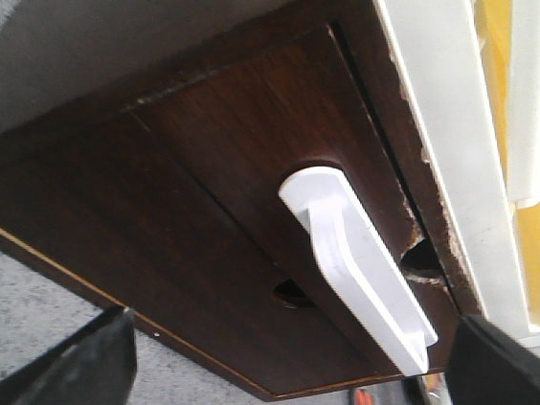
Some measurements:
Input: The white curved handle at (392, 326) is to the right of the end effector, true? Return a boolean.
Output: true
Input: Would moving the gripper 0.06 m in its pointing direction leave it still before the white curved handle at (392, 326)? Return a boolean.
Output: true
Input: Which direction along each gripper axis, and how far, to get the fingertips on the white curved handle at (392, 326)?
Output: 0.049 m to the right; 0.065 m down; 0.103 m forward
